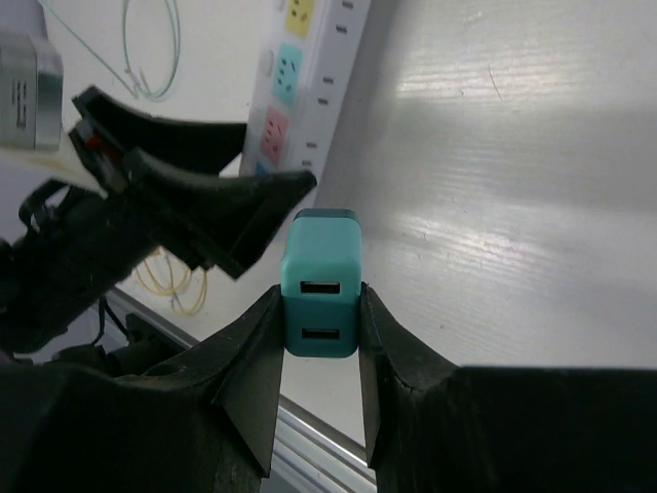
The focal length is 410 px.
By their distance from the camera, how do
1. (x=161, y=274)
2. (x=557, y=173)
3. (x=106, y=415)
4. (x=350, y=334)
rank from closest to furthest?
1. (x=106, y=415)
2. (x=350, y=334)
3. (x=557, y=173)
4. (x=161, y=274)

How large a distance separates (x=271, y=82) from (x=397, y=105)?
0.087m

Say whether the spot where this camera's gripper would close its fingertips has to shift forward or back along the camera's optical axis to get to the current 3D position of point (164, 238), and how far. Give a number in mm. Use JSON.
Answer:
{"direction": "forward", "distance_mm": 80}

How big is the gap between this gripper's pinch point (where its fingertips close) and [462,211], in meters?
0.132

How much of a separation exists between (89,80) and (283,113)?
0.450 meters

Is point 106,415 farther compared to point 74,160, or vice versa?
point 74,160

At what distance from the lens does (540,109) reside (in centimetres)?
20.6

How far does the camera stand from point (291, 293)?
0.128 meters

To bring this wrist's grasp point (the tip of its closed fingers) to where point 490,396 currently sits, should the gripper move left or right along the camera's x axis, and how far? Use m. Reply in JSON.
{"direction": "right", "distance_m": 0.018}

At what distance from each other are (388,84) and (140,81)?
349 millimetres

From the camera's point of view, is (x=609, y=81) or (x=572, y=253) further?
(x=572, y=253)

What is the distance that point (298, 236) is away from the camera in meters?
0.134

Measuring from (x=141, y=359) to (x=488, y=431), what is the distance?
58.6cm

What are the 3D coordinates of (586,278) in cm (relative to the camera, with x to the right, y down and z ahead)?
(13.0, 1.8, 20.8)

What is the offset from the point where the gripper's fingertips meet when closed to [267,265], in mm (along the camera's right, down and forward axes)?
(-60, 1, 232)

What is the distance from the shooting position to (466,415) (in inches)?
1.25

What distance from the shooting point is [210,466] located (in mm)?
64

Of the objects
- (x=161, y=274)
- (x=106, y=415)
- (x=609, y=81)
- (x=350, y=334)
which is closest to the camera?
(x=106, y=415)

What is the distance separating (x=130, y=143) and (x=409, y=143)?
18.4 centimetres

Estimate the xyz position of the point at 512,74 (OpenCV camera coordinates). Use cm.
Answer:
(9.3, -9.0, 21.1)

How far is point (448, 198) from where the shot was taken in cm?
24.9

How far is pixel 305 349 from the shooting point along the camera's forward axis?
0.445ft

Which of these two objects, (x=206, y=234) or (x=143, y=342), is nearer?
(x=206, y=234)

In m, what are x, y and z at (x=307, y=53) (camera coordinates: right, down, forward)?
(-0.018, -0.119, 0.251)

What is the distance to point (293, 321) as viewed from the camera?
0.131 m

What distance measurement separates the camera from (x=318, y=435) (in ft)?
1.255

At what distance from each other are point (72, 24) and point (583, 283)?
2.283 feet
